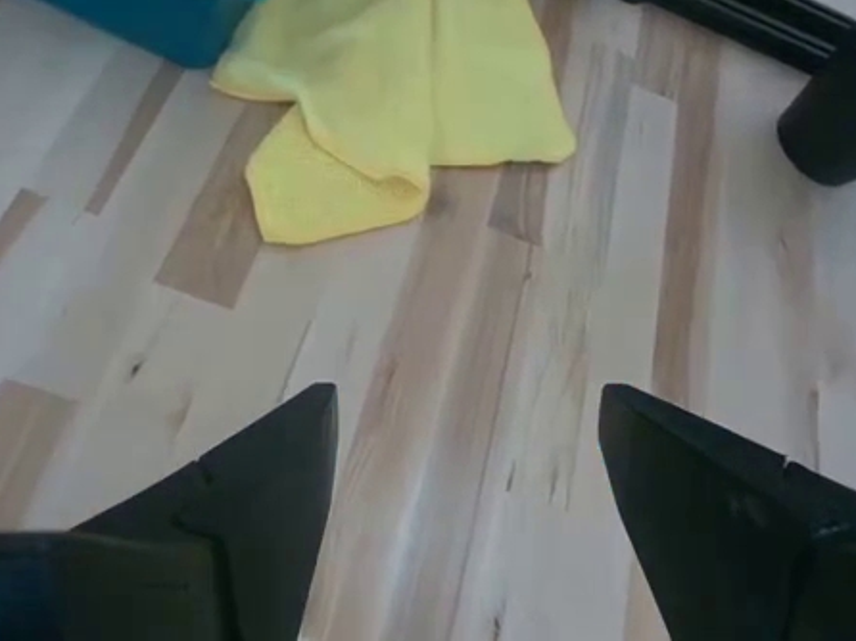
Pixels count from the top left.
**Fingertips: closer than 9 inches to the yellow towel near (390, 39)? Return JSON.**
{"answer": false}

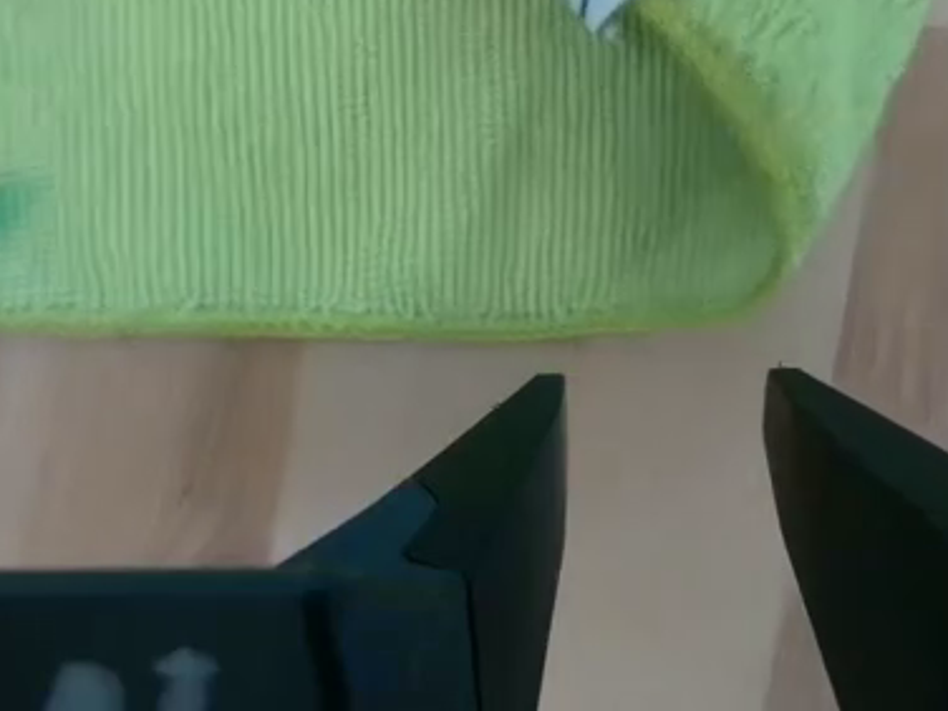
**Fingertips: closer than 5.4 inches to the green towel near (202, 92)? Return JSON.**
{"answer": true}

